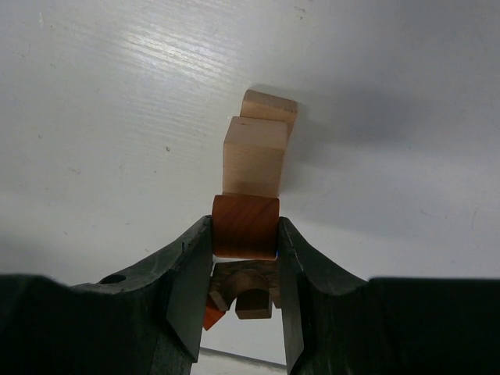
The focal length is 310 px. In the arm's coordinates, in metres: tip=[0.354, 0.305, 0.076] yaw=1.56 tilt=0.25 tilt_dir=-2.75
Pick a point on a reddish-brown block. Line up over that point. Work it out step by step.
Reddish-brown block: pixel (245, 226)
Where the gripper would land: (245, 224)
Error right in the picture ≈ 0.001 m
Error up in the picture ≈ 0.005 m
Picture right, in the arm's axes = (cos(yaw), sin(yaw)) = (cos(1.56), sin(1.56)) = (0.011, 1.000)
Picture up, in the arm's axes = (-sin(yaw), cos(yaw)) = (-1.000, 0.011)
Move = error right × picture right + error up × picture up = 0.001 × (0.011, 1.000) + 0.005 × (-1.000, 0.011) = (-0.005, 0.001) m
New position = tip + move = (0.354, 0.305) + (-0.005, 0.001) = (0.349, 0.306) m
Length of the move = √((-0.005)² + 0.001²) = 0.005 m
Lined up before moving (within 0.02 m)? 0.005 < 0.02, so yes
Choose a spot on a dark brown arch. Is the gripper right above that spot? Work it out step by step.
Dark brown arch: pixel (247, 289)
Where the gripper would land: (245, 224)
Error right in the picture ≈ -0.011 m
Error up in the picture ≈ -0.133 m
Picture right, in the arm's axes = (cos(yaw), sin(yaw)) = (cos(1.56), sin(1.56)) = (0.011, 1.000)
Picture up, in the arm's axes = (-sin(yaw), cos(yaw)) = (-1.000, 0.011)
Move = error right × picture right + error up × picture up = -0.011 × (0.011, 1.000) + (-0.133) × (-1.000, 0.011) = (0.133, -0.012) m
New position = tip + move = (0.354, 0.305) + (0.133, -0.012) = (0.487, 0.293) m
Length of the move = √(0.133² + (-0.012)²) = 0.134 m
Lined up (within 0.02 m)? 0.134 ≥ 0.02, so no
